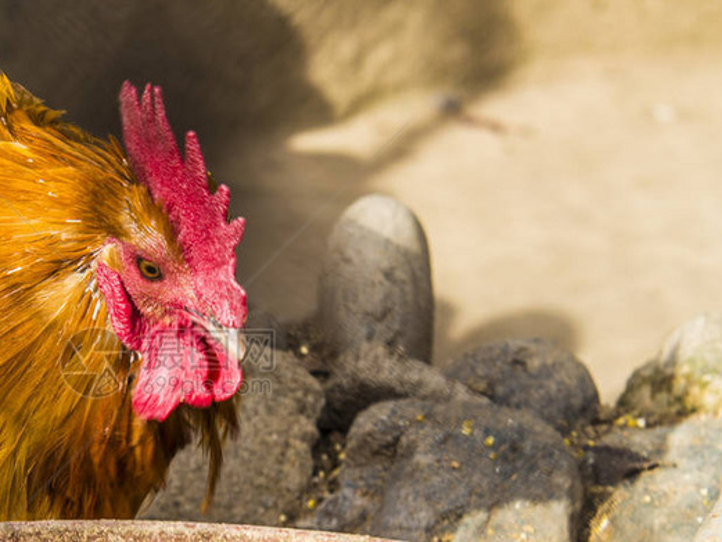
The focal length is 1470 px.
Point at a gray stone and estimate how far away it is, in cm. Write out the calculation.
Location: (459, 480)
Endpoints: (345, 463), (581, 496)
Apparent size = √((581 − 345)² + (496 − 463)²) = 238 px
Actual size ≈ 10.5 cm
Depth = focal length × actual size ÷ apparent size = 1470 × 10.5 ÷ 238 = 64.9 cm
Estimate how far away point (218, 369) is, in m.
0.51
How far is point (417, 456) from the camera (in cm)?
65.3
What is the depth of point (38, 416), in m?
0.51
